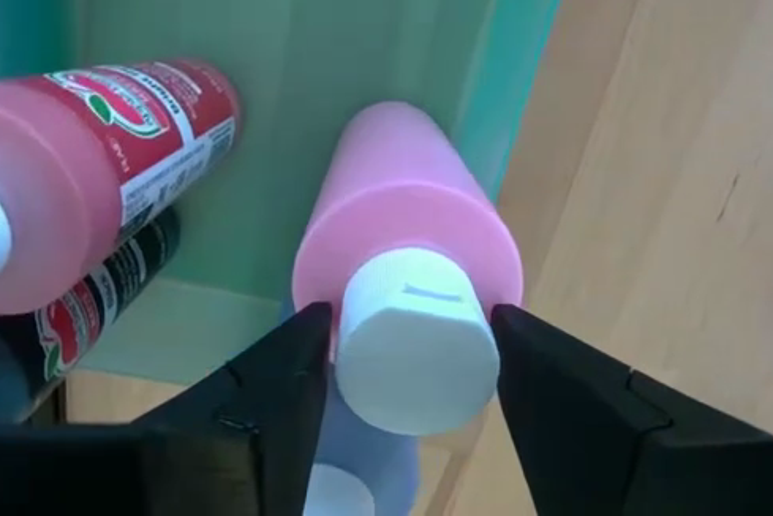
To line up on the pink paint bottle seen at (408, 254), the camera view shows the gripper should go up.
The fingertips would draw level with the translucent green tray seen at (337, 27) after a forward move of 13.7 centimeters.
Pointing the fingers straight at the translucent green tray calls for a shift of 2.1 centimeters to the left and 6.4 centimeters up.
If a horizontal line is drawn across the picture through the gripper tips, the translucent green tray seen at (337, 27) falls above it.
